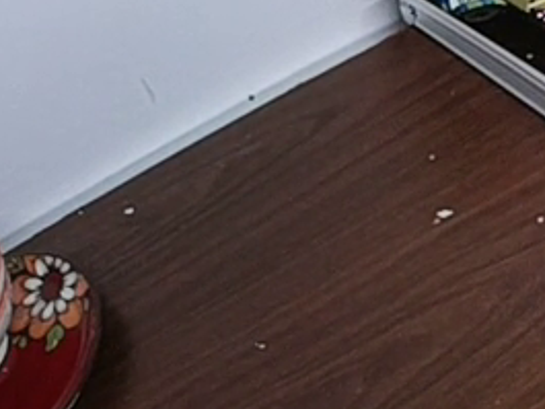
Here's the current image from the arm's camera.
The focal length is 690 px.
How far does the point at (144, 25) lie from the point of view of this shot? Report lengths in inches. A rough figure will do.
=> 19
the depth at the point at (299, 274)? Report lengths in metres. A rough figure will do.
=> 0.39
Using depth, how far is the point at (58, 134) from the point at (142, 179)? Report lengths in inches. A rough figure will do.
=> 3
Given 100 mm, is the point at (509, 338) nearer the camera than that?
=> no
